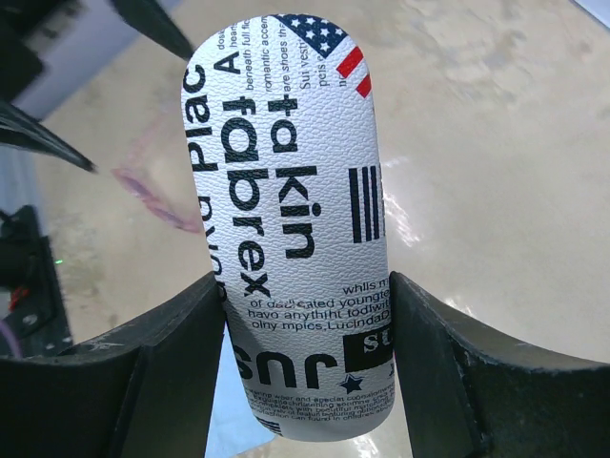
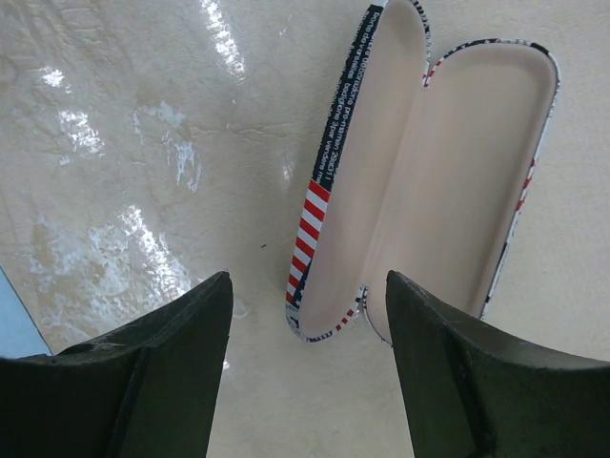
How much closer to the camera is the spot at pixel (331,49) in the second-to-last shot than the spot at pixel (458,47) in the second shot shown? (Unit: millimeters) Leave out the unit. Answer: 92
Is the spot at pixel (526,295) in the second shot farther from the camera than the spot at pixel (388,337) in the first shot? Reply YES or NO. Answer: YES.
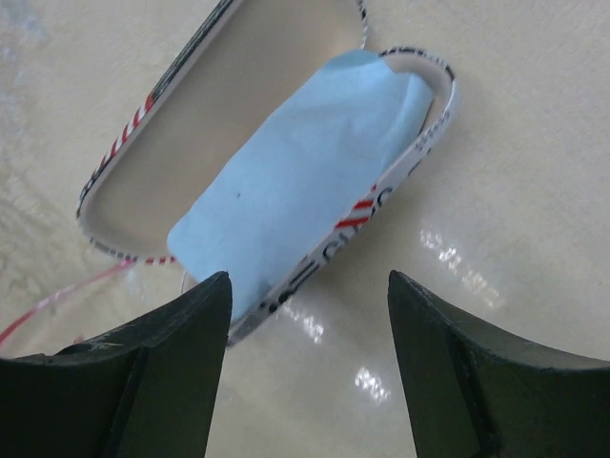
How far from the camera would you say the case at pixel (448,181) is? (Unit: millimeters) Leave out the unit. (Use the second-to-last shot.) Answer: 213
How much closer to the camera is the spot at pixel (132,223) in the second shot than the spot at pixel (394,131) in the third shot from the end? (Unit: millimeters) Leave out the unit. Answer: 212
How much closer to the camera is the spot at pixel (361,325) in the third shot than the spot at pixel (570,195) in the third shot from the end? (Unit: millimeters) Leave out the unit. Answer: 130
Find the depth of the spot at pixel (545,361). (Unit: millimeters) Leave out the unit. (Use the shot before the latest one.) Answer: 61
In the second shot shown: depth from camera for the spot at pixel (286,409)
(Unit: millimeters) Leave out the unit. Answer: 225
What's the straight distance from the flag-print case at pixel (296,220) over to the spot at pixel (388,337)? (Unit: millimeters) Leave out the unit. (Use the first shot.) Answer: 57
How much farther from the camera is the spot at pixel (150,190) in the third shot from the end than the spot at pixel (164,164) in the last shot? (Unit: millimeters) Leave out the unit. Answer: 333
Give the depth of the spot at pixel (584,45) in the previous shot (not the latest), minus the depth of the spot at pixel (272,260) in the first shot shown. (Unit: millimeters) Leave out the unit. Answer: 92
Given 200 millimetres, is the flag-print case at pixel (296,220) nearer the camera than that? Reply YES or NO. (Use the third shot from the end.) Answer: YES.
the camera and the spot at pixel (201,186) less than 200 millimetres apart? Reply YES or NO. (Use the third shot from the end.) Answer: YES.
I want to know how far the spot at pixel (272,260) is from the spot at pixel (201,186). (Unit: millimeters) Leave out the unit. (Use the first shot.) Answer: 32
